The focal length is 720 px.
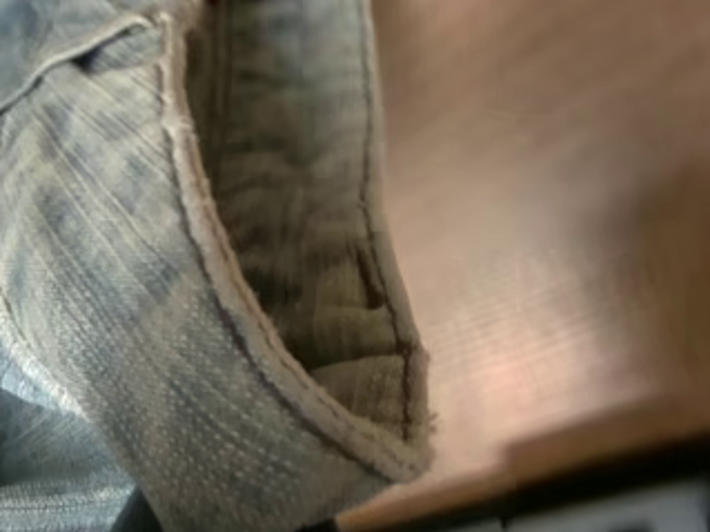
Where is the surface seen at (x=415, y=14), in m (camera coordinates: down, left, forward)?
(-0.085, -0.019, 0.245)

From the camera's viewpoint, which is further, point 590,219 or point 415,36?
point 590,219

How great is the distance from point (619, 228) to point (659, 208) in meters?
0.014

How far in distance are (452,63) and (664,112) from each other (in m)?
0.068

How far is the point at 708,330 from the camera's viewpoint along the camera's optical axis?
28.2cm

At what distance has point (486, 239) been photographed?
0.277 m

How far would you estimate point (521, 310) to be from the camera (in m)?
0.288

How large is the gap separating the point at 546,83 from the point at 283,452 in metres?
0.200

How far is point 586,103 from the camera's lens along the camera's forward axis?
25.2cm

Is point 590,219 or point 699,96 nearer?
point 699,96

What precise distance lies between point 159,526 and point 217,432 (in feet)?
0.048

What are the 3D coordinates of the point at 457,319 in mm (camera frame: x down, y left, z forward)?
(20, -38, 293)

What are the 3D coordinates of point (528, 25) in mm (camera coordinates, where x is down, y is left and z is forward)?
(-78, -55, 243)

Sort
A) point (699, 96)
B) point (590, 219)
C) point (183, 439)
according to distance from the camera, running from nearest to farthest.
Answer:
point (183, 439)
point (699, 96)
point (590, 219)

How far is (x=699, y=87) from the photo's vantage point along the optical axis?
0.246m

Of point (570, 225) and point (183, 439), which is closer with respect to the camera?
point (183, 439)

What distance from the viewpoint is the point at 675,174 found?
0.259 metres

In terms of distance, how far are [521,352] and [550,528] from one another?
0.241 feet

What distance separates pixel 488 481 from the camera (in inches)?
11.96

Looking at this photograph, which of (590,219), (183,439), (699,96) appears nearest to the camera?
(183,439)

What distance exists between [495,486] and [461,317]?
0.069m

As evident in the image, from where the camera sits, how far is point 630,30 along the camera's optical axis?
0.789 ft

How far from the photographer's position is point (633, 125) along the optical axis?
254 millimetres
